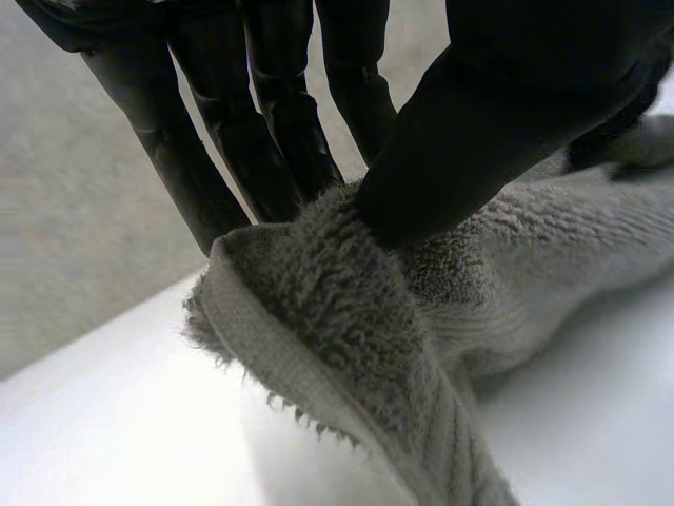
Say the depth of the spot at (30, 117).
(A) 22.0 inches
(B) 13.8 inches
A
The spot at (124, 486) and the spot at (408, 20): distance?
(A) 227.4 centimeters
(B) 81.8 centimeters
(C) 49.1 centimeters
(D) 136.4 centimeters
B
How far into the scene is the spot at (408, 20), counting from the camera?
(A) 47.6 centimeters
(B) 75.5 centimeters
B
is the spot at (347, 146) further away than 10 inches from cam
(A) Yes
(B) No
A
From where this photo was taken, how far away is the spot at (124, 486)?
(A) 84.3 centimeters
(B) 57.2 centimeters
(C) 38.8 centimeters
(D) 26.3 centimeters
C
